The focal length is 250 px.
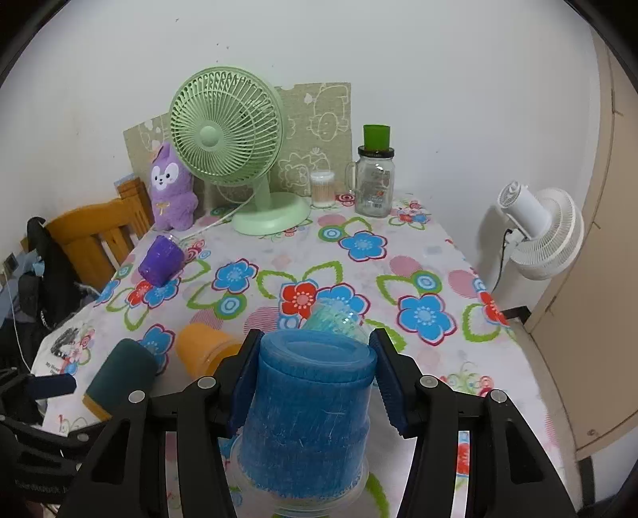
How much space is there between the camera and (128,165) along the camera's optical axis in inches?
19.30

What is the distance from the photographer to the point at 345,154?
21.17 inches

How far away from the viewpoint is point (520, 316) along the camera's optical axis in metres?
1.012

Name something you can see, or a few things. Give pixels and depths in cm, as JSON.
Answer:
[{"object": "blue cup", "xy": [315, 414], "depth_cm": 8.0}, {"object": "table", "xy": [398, 255], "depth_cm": 39.1}]

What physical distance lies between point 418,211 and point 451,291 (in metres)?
0.253

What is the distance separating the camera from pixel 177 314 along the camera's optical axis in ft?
1.051

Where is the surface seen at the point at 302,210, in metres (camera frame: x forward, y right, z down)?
(0.507, -0.032, -0.132)

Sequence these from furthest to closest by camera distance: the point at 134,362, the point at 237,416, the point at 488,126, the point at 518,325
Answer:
1. the point at 518,325
2. the point at 488,126
3. the point at 134,362
4. the point at 237,416

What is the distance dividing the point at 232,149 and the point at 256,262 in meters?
0.189

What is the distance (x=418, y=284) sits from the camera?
0.336m

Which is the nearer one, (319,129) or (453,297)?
(453,297)

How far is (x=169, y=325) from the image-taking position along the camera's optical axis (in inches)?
11.95

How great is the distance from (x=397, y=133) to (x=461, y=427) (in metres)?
0.606

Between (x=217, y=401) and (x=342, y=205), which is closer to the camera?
(x=217, y=401)

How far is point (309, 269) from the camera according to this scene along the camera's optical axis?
0.379 meters

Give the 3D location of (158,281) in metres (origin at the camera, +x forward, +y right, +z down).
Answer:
(0.359, -0.272, 0.016)

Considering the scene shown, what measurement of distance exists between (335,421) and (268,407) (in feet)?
0.088

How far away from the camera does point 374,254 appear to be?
39.5 centimetres
